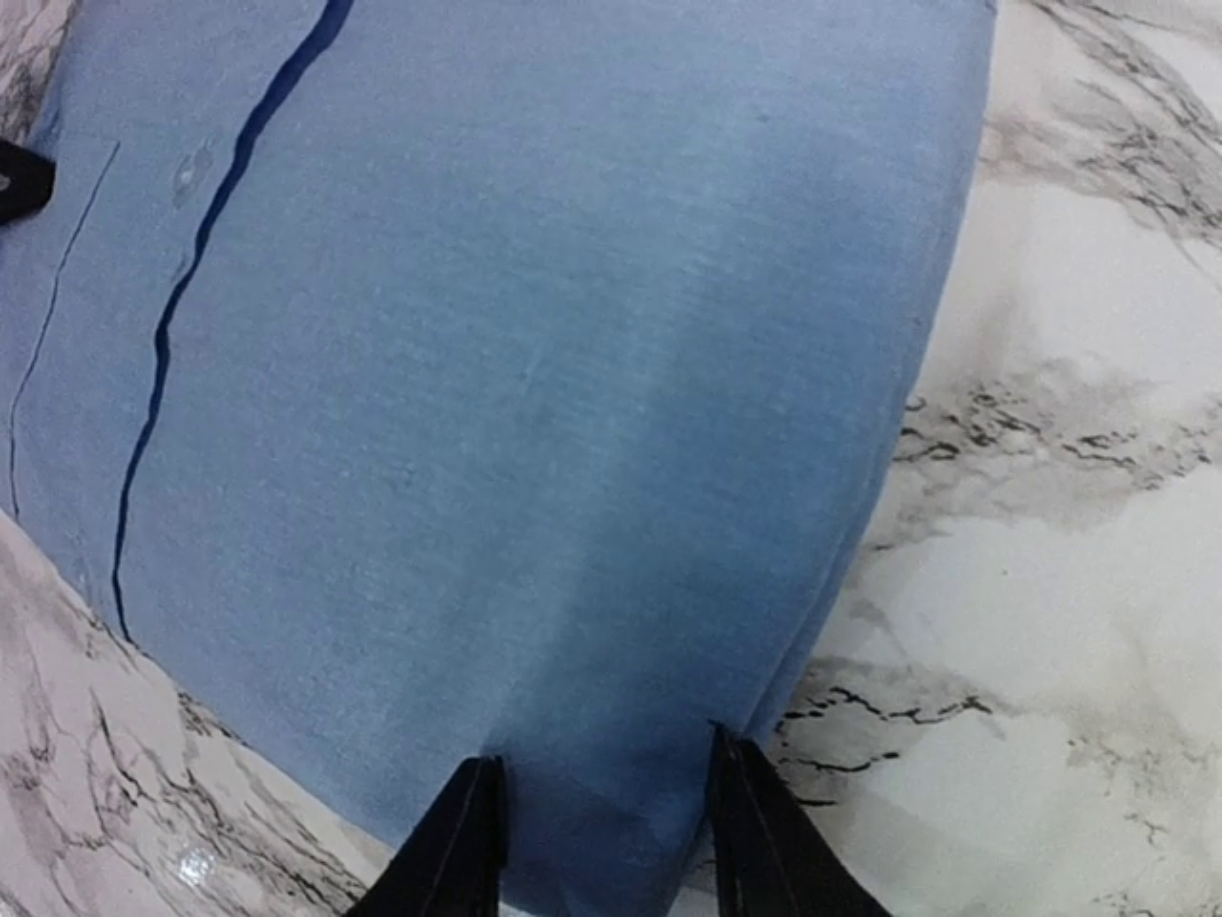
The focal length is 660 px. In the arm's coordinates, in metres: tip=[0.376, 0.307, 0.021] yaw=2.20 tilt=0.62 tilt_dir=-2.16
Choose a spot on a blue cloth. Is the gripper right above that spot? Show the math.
Blue cloth: at (461, 348)
Where the gripper would land: (612, 773)
Offset right in the image ≈ -0.026 m
Offset up in the image ≈ 0.072 m
Image right, in the arm's axes = (cos(yaw), sin(yaw)) = (cos(2.20), sin(2.20)) = (-0.589, 0.808)
Image up, in the arm's axes = (-sin(yaw), cos(yaw)) = (-0.808, -0.589)
Move = offset right · image right + offset up · image up = -0.026 · (-0.589, 0.808) + 0.072 · (-0.808, -0.589) = (-0.043, -0.063) m
Goal = tip + move = (0.376, 0.307) + (-0.043, -0.063) = (0.333, 0.244) m
Distance to move = √((-0.043)² + (-0.063)²) = 0.076 m
Lined up (within 0.02 m)? 0.076 ≥ 0.02, so no
